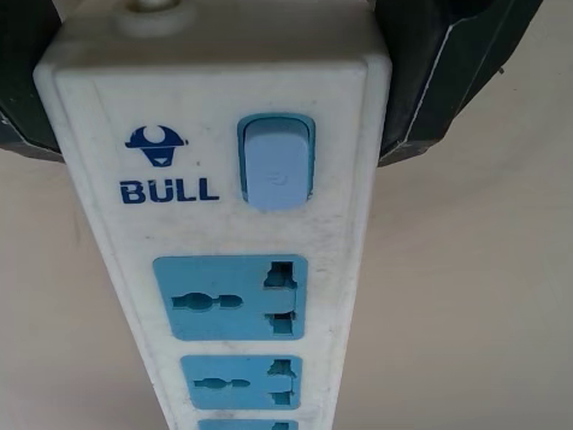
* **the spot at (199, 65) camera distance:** 6.7 cm
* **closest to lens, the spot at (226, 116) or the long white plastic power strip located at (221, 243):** The spot at (226, 116)
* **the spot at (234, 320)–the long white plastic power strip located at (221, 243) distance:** 2.9 cm
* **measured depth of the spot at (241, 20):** 7.6 cm
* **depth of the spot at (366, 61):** 6.8 cm
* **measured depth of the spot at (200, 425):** 16.0 cm
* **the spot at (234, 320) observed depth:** 11.4 cm
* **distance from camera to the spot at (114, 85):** 6.8 cm
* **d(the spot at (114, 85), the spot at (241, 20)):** 2.3 cm
